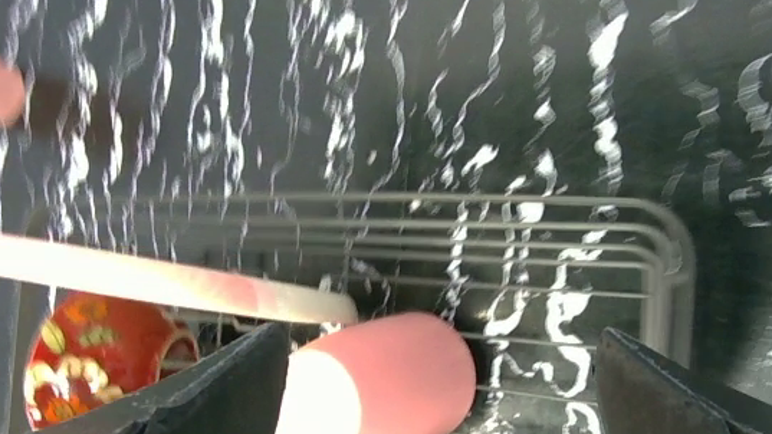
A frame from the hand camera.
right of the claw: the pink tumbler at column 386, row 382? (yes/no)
no
